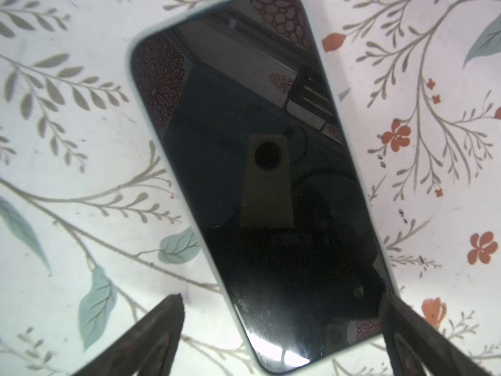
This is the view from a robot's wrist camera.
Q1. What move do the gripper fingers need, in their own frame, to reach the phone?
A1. 19 mm to the left; 87 mm up; 31 mm forward

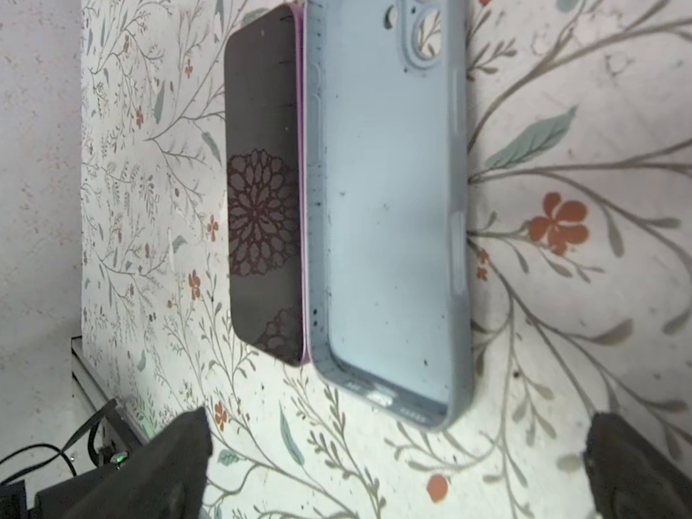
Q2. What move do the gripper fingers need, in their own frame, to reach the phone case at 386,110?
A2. 3 mm to the left; 45 mm up; 88 mm forward

